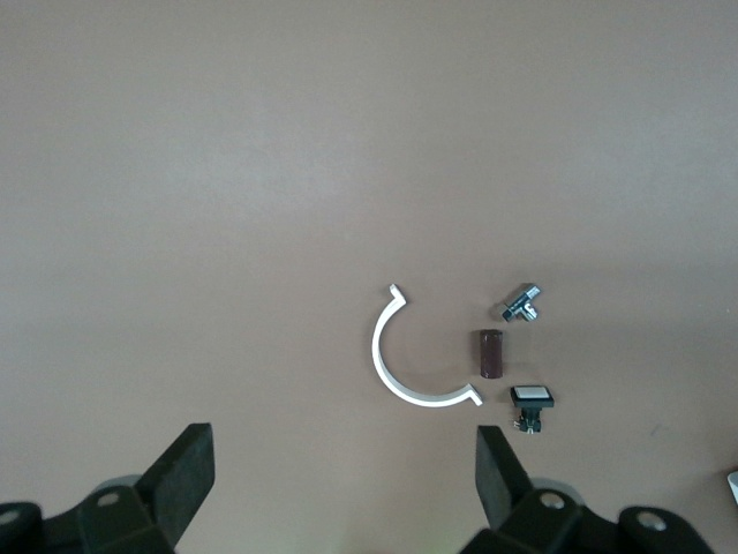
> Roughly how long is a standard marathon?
A standard marathon is about 42.2 kilometres long.
> Along the viewing direction, how far away is pixel <400, 186>? Reply in plain English.
The camera is 0.588 m from pixel <400, 186>.
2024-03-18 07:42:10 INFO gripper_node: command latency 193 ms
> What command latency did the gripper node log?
193 ms
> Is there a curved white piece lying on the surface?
Yes, a curved white piece is lying there.
> What's the depth to the white-capped button at <532, 399>? Reply in plain English.
0.590 m or so.
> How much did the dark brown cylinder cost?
I can't tell what the cylinder cost from a photo.
> Work out how far the brown cylinder at <491, 354> is from the camera's viewpoint. Reply in plain English.
It's 0.591 m away.
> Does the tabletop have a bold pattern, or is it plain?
Plain, with no bold pattern
